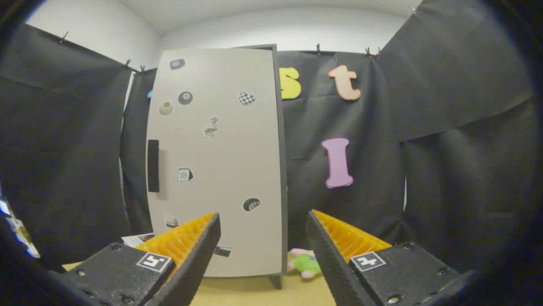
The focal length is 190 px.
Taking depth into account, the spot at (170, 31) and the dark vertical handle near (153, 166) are 238.2 cm apart.
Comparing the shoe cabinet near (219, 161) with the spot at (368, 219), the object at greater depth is the spot at (368, 219).
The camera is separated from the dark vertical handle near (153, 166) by 39.8 cm.
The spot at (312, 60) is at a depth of 106.5 cm.
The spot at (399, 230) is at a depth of 85.4 cm.
